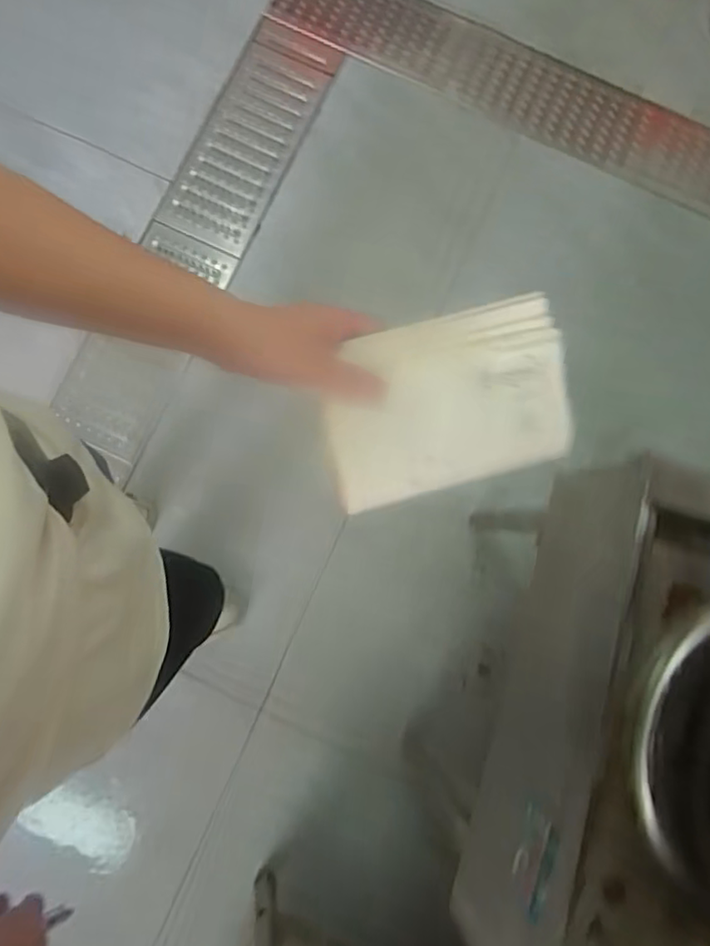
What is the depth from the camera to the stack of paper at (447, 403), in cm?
50.5
